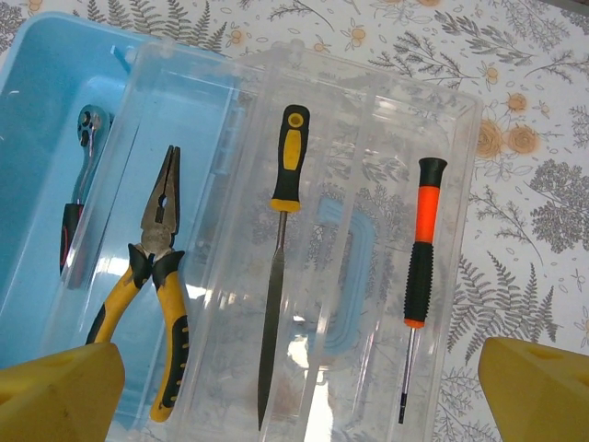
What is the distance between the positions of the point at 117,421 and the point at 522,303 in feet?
1.094

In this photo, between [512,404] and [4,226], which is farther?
[4,226]

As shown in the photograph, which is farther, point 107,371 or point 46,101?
point 46,101

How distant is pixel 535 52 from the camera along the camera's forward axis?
1.198 feet

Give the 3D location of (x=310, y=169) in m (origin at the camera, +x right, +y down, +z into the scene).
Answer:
(0.012, -0.045, 0.323)

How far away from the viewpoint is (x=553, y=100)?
35.8 cm

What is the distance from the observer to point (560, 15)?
0.375m

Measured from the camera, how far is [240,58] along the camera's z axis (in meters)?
0.329

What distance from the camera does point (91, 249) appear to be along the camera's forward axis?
0.949 feet

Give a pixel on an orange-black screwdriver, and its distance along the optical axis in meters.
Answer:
(420, 268), 0.196 meters

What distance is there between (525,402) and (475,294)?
26.8 cm

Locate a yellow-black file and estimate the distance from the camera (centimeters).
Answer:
(281, 277), 19.3 centimeters

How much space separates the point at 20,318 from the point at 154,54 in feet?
0.747

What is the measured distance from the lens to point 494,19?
0.367 meters

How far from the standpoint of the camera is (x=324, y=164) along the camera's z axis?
12.80 inches

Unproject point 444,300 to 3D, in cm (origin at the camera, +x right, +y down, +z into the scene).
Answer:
(13.1, 7.1, 31.7)

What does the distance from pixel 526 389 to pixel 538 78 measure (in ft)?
1.277

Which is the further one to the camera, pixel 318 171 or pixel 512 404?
pixel 318 171

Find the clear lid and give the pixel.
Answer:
(367, 138)

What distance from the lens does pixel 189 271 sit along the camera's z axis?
0.298 metres
